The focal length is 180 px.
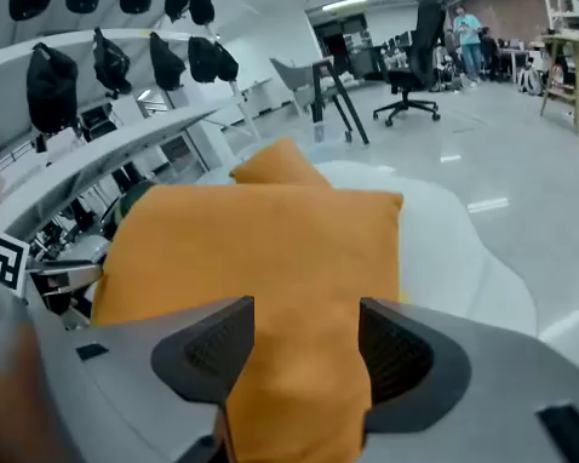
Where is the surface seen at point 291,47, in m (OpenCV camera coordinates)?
(-0.059, -4.046, 2.902)

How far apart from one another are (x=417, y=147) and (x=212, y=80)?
1.23m

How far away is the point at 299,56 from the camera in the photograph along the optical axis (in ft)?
9.94

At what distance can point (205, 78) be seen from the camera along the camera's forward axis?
2.320 feet

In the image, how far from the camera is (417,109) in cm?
136.6

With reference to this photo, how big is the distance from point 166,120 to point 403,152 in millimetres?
1186

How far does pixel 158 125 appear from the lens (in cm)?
51.5

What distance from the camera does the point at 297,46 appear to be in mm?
2880

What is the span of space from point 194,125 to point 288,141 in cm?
126.8

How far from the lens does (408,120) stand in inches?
47.79

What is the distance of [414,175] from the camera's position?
0.71 metres

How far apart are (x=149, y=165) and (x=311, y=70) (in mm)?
3432

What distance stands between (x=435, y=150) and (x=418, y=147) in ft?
0.37

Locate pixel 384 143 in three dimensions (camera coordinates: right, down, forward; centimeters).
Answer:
(63.7, -58.5, 104.0)

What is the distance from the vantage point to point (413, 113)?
1.31 metres

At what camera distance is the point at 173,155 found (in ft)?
10.02

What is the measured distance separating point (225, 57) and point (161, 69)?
1.827 ft

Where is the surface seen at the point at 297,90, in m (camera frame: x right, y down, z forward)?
(0.035, -0.936, 1.006)
